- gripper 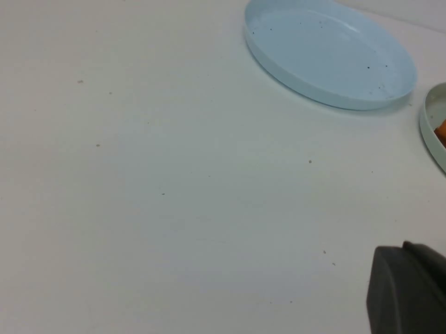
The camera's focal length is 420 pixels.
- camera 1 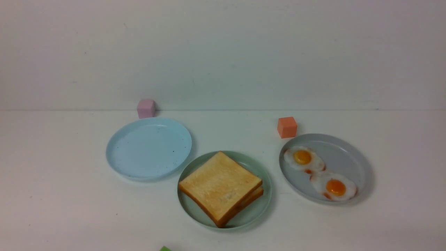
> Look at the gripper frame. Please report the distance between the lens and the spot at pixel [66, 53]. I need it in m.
Roughly 0.334m.
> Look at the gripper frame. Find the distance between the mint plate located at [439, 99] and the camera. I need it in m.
Roughly 0.427m.
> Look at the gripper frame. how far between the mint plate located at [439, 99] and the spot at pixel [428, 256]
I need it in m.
Roughly 0.378m.
